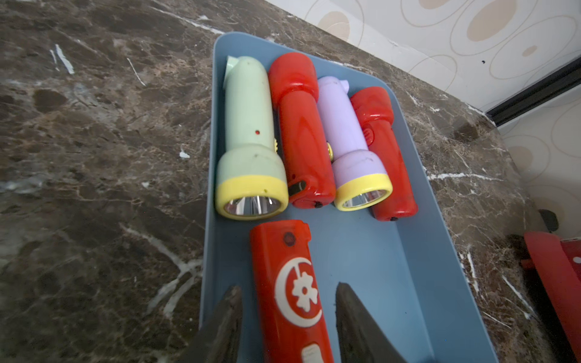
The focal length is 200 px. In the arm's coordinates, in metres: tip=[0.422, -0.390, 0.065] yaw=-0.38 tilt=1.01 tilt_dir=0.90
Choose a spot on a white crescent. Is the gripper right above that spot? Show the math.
White crescent: at (283, 295)
Where the gripper would land: (279, 295)
Gap right in the image: about 0.002 m
Gap up in the image: about 0.001 m
Image right, in the arm's axes = (cos(yaw), sin(yaw)) = (cos(-0.38), sin(-0.38)) = (0.929, -0.371)
Image up, in the arm's axes = (-sin(yaw), cos(yaw)) = (0.371, 0.929)
Move = gap right * image right + gap up * image up = 0.002 * (0.929, -0.371) + 0.001 * (0.371, 0.929) = (0.002, 0.000) m
Goal = tip + move = (0.422, -0.390) + (0.002, 0.000) = (0.424, -0.390) m
Distance to move = sqrt(0.002^2 + 0.000^2) = 0.002 m
Lined up (within 0.02 m)? 0.002 < 0.02, so yes
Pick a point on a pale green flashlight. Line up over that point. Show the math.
Pale green flashlight: at (248, 141)
Where the gripper would land: (279, 295)
Gap right in the image: about -0.024 m
Gap up in the image: about 0.082 m
Image right, in the arm's axes = (cos(yaw), sin(yaw)) = (cos(-0.38), sin(-0.38)) = (0.929, -0.371)
Image up, in the arm's axes = (-sin(yaw), cos(yaw)) = (0.371, 0.929)
Move = gap right * image right + gap up * image up = -0.024 * (0.929, -0.371) + 0.082 * (0.371, 0.929) = (0.008, 0.085) m
Goal = tip + move = (0.422, -0.390) + (0.008, 0.085) = (0.430, -0.305) m
Distance to move = sqrt(0.008^2 + 0.085^2) = 0.085 m
Already lined up (within 0.02 m)? 0.085 >= 0.02, so no
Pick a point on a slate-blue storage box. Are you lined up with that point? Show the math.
Slate-blue storage box: at (362, 266)
Where the gripper would land: (279, 295)
Gap right in the image: about 0.086 m
Gap up in the image: about 0.019 m
Image right, in the arm's axes = (cos(yaw), sin(yaw)) = (cos(-0.38), sin(-0.38)) = (0.929, -0.371)
Image up, in the arm's axes = (-sin(yaw), cos(yaw)) = (0.371, 0.929)
Move = gap right * image right + gap up * image up = 0.086 * (0.929, -0.371) + 0.019 * (0.371, 0.929) = (0.087, -0.014) m
Goal = tip + move = (0.422, -0.390) + (0.087, -0.014) = (0.509, -0.404) m
Distance to move = sqrt(0.087^2 + (-0.014)^2) = 0.088 m
Lined up (within 0.02 m)? 0.088 >= 0.02, so no
